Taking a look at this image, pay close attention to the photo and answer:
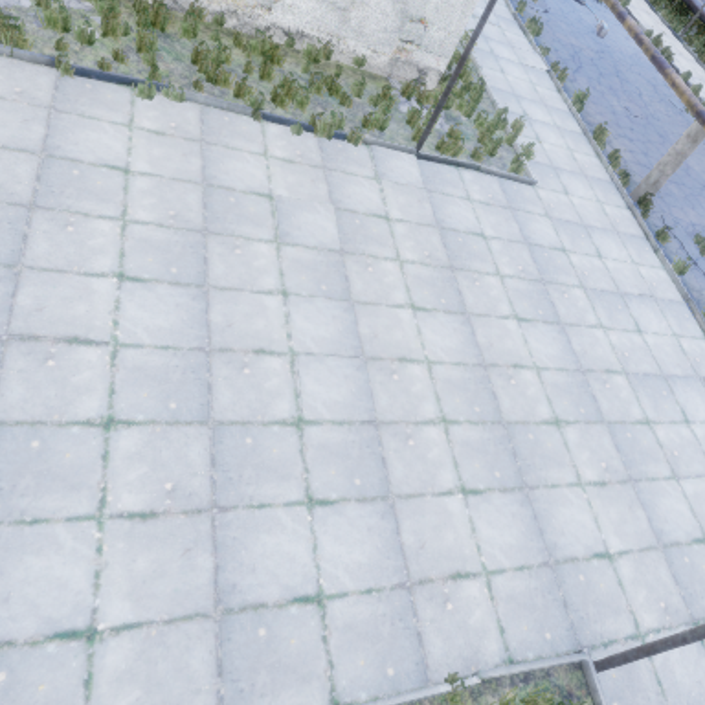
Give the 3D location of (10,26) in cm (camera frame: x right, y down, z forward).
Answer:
(-476, -463, 899)

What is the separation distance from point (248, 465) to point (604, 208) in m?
10.8

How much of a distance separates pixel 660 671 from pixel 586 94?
49.8ft

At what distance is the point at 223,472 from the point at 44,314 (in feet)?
8.65

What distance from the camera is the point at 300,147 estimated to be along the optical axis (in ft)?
34.2

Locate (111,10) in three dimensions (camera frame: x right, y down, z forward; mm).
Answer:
(-3809, -5534, 9985)

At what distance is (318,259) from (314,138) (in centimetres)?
306

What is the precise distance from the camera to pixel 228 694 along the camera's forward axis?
5.44 metres

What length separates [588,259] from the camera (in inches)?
459

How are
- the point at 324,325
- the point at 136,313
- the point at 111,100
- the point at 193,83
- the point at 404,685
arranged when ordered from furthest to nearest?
the point at 193,83
the point at 111,100
the point at 324,325
the point at 136,313
the point at 404,685

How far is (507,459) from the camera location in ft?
26.0

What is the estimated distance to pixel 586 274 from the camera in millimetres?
11302

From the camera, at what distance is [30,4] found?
10124 mm

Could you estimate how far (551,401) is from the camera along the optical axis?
8870 millimetres

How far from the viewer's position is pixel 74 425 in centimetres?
642

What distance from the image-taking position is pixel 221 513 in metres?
6.34

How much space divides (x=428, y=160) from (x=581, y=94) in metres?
7.89

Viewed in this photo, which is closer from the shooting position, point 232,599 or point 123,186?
point 232,599

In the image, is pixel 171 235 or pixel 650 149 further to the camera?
pixel 650 149

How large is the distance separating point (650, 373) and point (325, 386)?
6.32 meters

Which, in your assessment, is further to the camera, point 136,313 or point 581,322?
point 581,322

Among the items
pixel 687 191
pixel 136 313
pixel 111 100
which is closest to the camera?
pixel 136 313

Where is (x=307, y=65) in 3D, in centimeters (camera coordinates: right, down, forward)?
(-83, -573, 1179)
